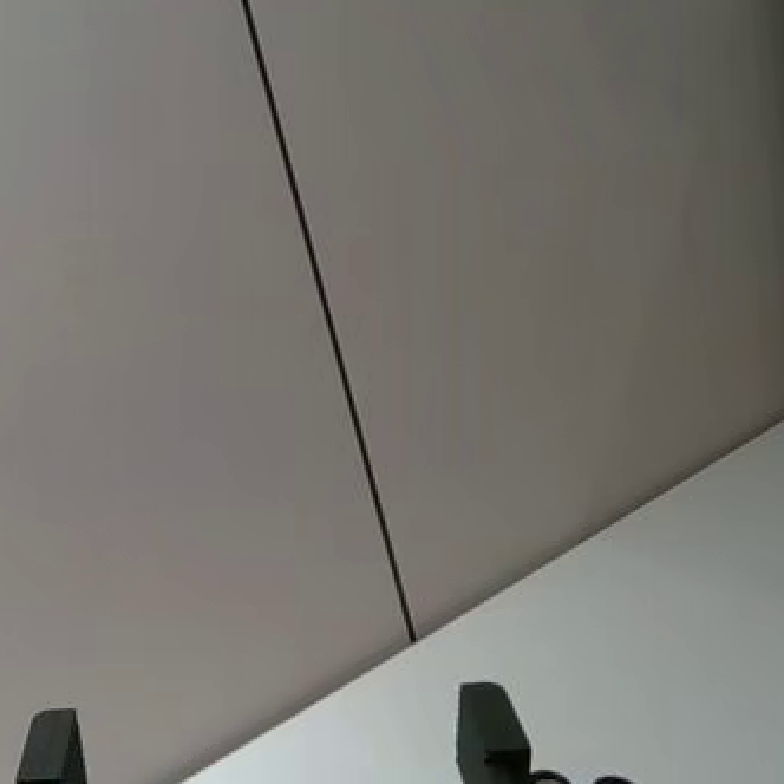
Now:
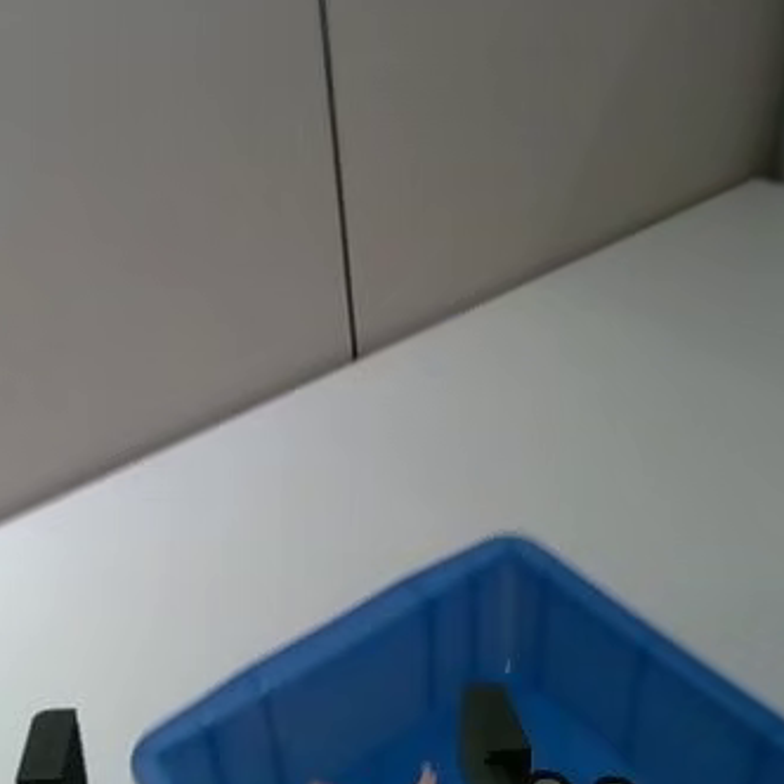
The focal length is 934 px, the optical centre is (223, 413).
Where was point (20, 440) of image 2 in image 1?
hidden
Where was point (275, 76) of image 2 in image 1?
[289, 382]
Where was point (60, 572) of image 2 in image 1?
out of view
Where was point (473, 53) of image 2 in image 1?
[485, 331]
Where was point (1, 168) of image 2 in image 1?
[28, 505]
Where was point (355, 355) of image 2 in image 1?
[413, 636]
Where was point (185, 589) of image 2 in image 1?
out of view
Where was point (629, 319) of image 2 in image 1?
[699, 573]
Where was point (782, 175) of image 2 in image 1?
out of view
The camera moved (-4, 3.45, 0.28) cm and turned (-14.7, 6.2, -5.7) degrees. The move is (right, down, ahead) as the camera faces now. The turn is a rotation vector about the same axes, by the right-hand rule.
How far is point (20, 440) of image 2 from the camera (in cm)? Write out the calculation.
Same point in image 1: hidden, so can't triangulate
Depth ≈ 53.2 cm
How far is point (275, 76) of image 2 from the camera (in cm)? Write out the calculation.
Same point in image 1: (289, 382)
Lens distortion: small
With the camera's turn undone = (289, 382) rotated by (14.7, -6.2, 5.7) degrees = (203, 137)
Parallax in x = 203 - 275 = -72 px
Pixels from centre = 203 - 223 = -20 px
Depth = (focal length * move right - pixels from centre * move ahead) / parallax = (934 * (-4) - (-20) * 0.28) / (-72) = (-3736 - (-5.6)) / (-72) = -3730.4 / (-72) = 51.8 cm
